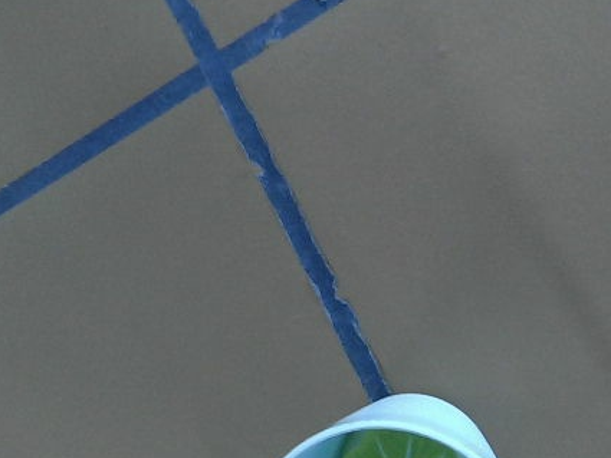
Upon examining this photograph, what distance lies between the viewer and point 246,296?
26.3 cm

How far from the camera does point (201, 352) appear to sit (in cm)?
26.7

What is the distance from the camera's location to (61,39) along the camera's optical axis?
0.285 m

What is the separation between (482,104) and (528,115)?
1.7 centimetres

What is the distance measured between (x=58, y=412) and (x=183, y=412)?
57 mm

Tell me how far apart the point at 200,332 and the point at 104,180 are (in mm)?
74

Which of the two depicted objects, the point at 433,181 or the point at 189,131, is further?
the point at 189,131

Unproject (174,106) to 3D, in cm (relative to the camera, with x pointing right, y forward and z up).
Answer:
(-5.2, 27.2, 4.9)

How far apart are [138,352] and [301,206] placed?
9.1cm

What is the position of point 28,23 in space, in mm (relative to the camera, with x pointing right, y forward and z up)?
(-116, 289, 86)

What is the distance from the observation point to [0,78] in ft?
0.958

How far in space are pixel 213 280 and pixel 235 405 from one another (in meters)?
0.051

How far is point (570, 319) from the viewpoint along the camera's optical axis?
0.233m

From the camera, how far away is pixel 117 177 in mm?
278

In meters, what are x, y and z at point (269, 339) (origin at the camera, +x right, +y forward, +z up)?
(-0.014, 0.260, -0.044)

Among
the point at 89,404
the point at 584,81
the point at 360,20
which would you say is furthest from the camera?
the point at 89,404

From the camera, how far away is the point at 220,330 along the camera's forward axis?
26.5cm

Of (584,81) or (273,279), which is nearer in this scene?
(584,81)

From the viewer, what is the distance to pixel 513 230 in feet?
0.781

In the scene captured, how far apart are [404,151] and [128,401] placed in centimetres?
15.1

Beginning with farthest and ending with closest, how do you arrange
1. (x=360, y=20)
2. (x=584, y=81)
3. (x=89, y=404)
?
1. (x=89, y=404)
2. (x=360, y=20)
3. (x=584, y=81)

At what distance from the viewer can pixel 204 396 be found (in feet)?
0.875

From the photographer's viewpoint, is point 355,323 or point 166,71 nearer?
point 355,323
